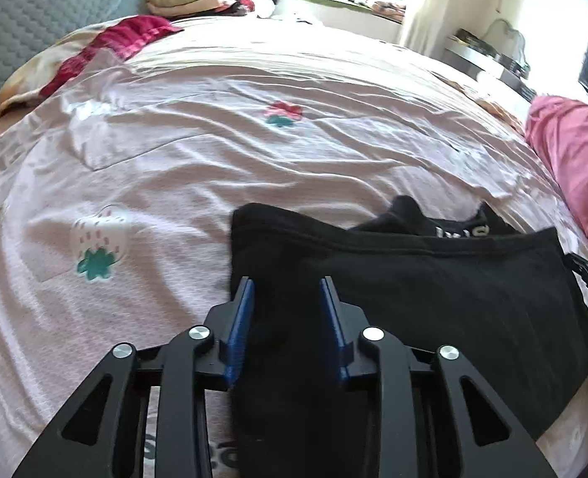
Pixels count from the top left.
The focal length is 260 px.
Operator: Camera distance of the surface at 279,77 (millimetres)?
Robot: About 363 millimeters.
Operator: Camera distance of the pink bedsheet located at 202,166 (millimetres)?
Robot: About 215 millimeters.
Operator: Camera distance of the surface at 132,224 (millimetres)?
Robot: About 164 millimeters.
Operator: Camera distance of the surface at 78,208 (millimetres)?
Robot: About 167 millimeters.
